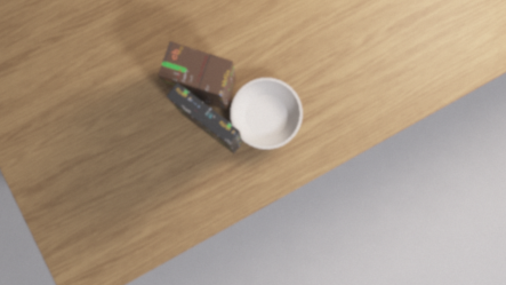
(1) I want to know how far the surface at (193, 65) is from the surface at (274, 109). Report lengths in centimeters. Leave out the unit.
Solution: 22.6
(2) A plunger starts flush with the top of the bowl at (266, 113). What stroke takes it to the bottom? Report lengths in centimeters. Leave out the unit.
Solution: 3.7
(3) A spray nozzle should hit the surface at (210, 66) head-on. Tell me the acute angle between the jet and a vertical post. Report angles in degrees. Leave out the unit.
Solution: 0
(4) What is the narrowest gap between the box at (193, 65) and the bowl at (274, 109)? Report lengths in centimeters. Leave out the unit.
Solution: 1.1
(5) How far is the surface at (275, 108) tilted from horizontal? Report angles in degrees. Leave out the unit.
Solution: 0
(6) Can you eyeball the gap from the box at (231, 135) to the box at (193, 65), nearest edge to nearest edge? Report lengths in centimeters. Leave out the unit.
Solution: 0.8
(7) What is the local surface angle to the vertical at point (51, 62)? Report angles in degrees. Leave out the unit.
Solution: 90
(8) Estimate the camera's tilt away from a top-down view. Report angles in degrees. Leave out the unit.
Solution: 5
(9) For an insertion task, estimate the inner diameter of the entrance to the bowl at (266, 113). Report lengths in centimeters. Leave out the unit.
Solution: 13.1
